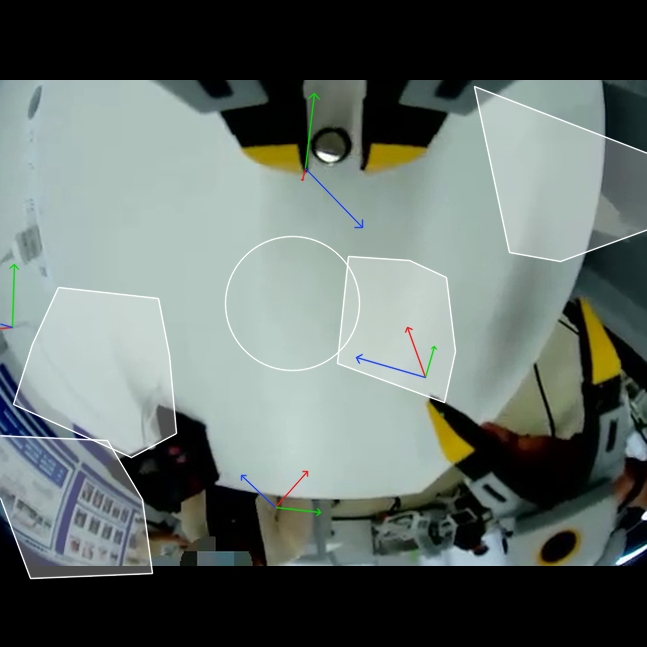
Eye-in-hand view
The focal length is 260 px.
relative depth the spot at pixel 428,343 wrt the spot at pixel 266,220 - 5.4 centimetres.
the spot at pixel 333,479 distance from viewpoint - 37.6 centimetres.
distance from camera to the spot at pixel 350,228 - 14.9 centimetres.
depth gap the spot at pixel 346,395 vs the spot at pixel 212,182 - 10.6 centimetres.
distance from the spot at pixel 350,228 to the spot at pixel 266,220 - 5.2 centimetres.
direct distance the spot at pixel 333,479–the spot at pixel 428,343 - 30.9 centimetres.
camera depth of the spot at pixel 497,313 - 18.3 centimetres.
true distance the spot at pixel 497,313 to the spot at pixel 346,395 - 15.4 centimetres.
